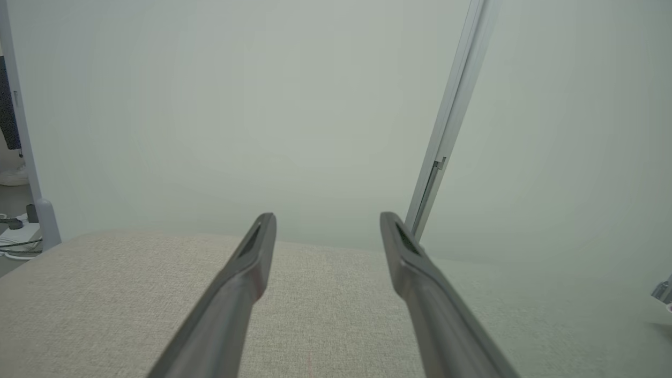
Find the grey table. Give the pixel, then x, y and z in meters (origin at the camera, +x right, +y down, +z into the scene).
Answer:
(99, 297), at (-0.252, 0.115, 0.261)

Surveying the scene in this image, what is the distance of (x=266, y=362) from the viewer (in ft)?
0.724

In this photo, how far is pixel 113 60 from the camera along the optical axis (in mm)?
572

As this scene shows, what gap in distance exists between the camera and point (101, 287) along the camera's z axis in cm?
27.4

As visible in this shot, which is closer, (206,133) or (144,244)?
(144,244)

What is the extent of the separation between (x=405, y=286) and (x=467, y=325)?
22 millimetres

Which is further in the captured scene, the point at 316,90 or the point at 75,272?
the point at 316,90

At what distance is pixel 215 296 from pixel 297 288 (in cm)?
27.1

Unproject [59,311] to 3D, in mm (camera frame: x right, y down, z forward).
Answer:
(-273, 120, 235)

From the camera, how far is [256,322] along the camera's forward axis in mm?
260

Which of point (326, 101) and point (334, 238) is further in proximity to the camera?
point (334, 238)

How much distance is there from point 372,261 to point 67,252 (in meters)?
0.429

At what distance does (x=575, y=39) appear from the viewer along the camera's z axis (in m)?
0.622

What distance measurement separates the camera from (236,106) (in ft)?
2.049

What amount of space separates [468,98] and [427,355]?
0.725m

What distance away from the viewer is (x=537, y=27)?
24.09 inches

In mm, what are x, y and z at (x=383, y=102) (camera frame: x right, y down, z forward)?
(117, -210, 645)

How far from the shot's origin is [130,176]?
0.659m
